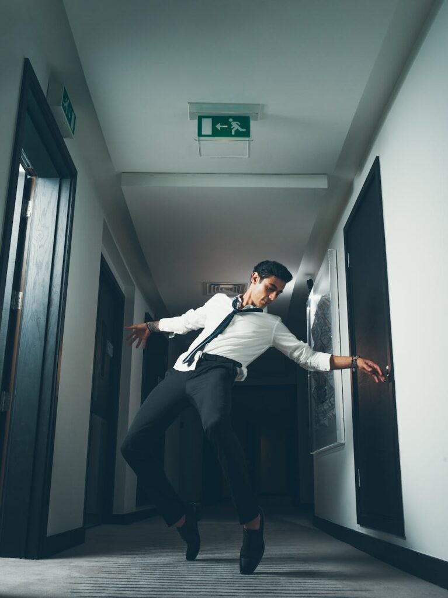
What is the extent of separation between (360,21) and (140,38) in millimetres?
959

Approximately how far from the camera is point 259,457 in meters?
12.0

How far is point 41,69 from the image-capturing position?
256 centimetres

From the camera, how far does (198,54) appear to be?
2.60 meters

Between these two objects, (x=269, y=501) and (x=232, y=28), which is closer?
(x=232, y=28)

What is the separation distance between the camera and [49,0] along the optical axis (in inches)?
91.3

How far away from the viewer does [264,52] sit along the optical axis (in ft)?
8.49

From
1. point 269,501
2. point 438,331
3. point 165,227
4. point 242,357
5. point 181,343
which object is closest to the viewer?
point 438,331

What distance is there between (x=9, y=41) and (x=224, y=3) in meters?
0.87

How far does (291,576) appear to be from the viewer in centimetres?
213

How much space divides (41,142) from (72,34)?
526 mm

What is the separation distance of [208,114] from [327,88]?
638mm

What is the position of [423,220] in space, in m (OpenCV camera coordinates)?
(0.81, -0.32, 2.29)

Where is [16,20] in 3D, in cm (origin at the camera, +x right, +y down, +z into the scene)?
(-80, -108, 218)

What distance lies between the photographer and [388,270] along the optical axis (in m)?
2.79

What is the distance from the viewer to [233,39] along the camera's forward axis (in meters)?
2.51

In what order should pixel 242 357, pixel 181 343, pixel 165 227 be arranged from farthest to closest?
pixel 181 343, pixel 165 227, pixel 242 357

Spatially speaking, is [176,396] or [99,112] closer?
[176,396]

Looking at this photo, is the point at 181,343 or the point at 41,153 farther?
the point at 181,343

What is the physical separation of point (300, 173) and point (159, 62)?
1345 mm

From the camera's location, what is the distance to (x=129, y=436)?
7.96 ft

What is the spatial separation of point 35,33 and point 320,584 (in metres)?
2.47

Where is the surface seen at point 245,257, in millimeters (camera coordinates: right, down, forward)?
(193, -373, 5031)
